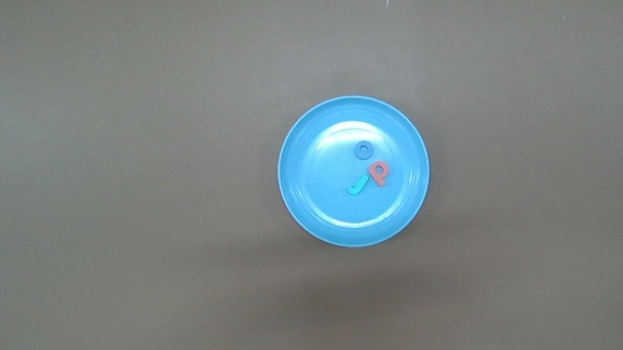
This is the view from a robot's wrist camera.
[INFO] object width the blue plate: 0.20 m
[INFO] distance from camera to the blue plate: 0.57 m
